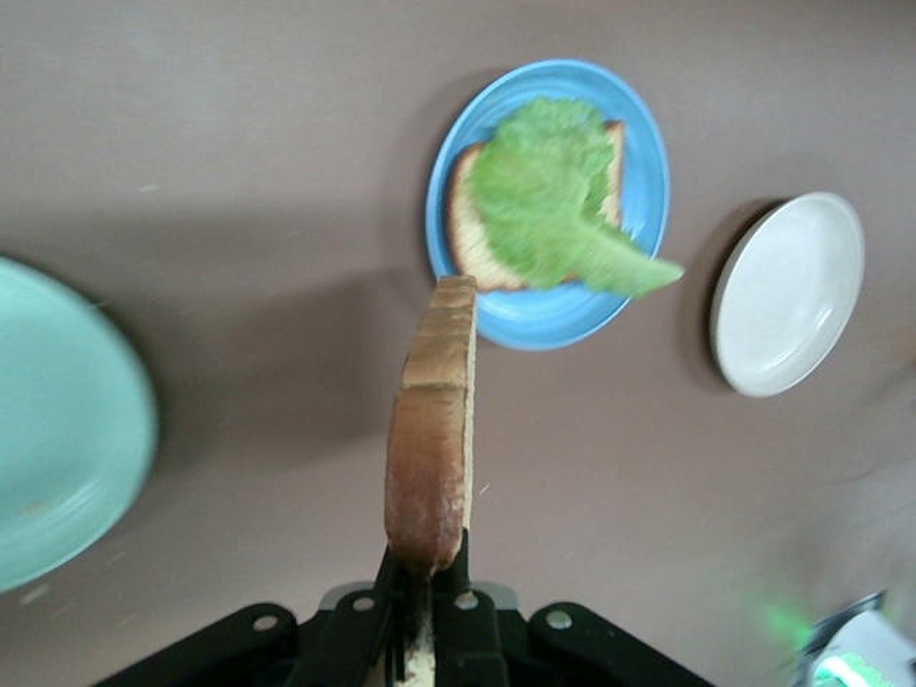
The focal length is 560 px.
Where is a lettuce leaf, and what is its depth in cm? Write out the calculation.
Location: (538, 178)
Edge pixels: (511, 116), (603, 290)
Size in the image = sqrt((603 - 511)^2 + (290 - 116)^2) = 197 px
Physical size ≈ 13.6 cm
Depth = focal length * physical size / size in the image = 560 * 13.6 / 197 = 38.7 cm
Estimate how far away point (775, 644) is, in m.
0.80
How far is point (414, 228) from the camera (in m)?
0.38
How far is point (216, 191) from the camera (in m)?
0.32
